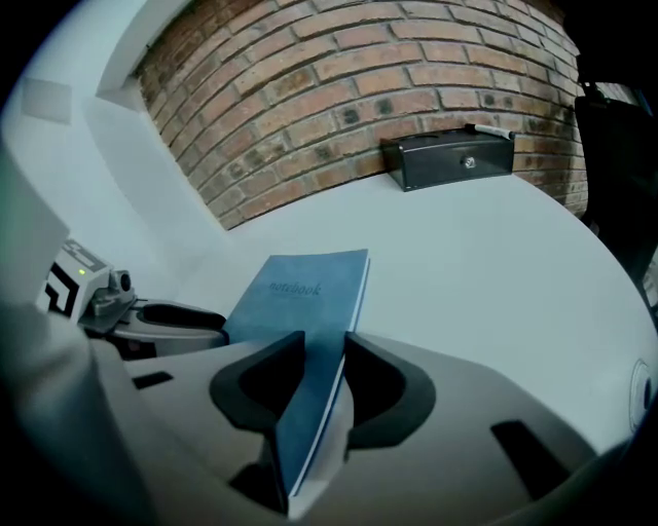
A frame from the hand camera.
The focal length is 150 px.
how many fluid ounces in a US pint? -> There are 16 US fluid ounces in a US pint.
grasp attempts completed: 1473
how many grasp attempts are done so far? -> 1473 grasp attempts have been completed.
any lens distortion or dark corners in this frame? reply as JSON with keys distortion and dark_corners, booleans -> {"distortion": true, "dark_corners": true}
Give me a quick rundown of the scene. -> A gripper with dark fingers is at a blue notebook over a white surface. Behind it, a black metal box with a round lock sits against a brick wall. Part of another device with a black and white pattern is visible on the left.
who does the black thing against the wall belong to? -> I can't tell who owns it from a photo.
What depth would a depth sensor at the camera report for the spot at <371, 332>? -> Close to 4.4 in.
